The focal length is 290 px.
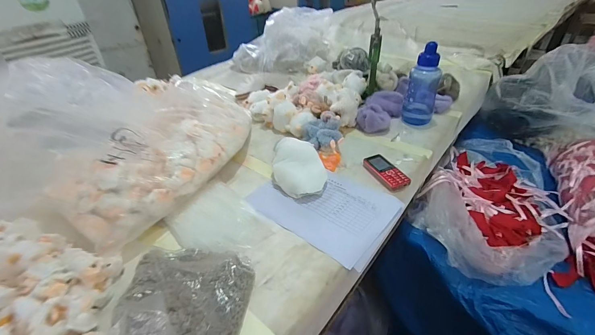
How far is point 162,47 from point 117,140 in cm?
202.5

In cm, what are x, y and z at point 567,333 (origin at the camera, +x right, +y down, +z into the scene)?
(53.7, 33.0, 57.9)

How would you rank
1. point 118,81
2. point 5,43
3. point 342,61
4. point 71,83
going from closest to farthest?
point 71,83, point 118,81, point 342,61, point 5,43

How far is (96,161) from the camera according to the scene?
0.580 m

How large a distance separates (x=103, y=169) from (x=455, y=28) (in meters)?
1.705

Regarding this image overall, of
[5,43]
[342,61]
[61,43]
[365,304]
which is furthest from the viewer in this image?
[61,43]

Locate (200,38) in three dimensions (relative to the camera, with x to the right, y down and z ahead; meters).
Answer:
(-0.738, -0.987, 2.221)

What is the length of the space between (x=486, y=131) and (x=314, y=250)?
99.5 centimetres

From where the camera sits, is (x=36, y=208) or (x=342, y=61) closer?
(x=36, y=208)

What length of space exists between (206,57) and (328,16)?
132.7 centimetres

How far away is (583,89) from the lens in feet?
3.413

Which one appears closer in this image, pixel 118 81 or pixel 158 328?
pixel 158 328

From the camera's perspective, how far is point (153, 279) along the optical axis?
490 millimetres

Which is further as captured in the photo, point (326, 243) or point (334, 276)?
point (326, 243)

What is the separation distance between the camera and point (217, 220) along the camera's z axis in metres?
0.614

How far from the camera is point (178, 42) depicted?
213.4 centimetres

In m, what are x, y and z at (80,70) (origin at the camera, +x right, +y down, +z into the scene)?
(-0.533, -0.238, 0.716)

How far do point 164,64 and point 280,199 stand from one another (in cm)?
216.7

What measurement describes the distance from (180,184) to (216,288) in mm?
248

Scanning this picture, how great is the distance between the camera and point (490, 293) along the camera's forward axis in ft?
2.110

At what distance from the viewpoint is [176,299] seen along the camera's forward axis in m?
0.455

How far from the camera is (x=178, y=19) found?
2.056 meters

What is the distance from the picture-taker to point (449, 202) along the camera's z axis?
0.753m
